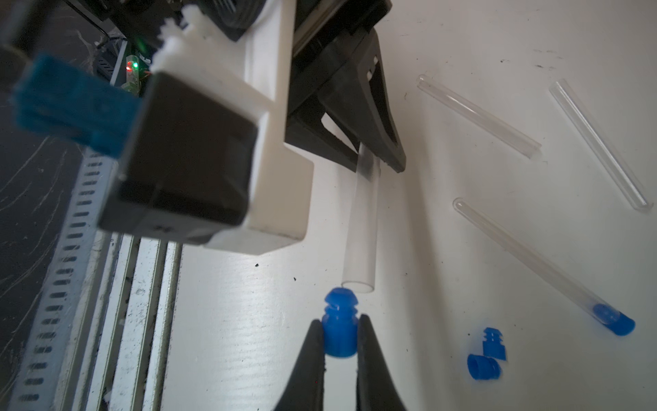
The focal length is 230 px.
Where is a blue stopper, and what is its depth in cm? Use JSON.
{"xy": [338, 320], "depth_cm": 8.8}
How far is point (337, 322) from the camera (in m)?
0.09
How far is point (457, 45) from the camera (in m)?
0.30
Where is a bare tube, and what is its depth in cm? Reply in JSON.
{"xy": [436, 90], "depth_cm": 28.4}
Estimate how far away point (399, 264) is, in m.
0.22
